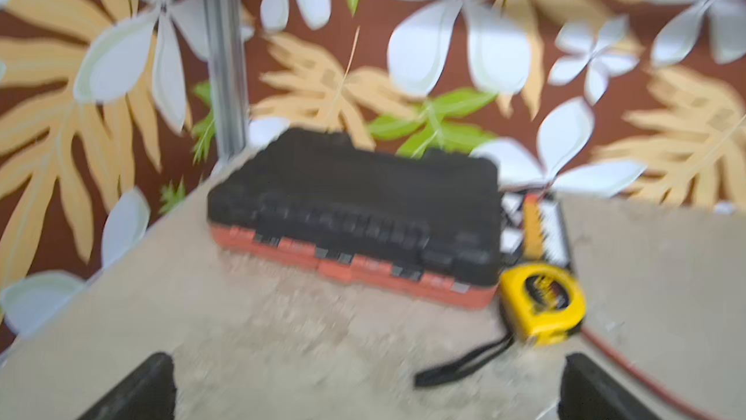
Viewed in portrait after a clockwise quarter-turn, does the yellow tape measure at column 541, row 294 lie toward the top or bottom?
bottom
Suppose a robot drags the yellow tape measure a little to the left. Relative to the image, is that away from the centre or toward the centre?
toward the centre
